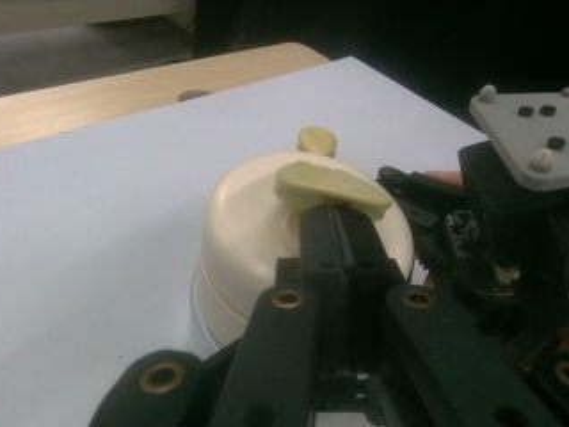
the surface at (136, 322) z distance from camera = 8 inches.
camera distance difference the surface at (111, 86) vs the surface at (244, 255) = 12 inches.
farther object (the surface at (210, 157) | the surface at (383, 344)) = The surface at (210, 157).
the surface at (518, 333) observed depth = 5 inches.
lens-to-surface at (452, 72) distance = 22 inches.
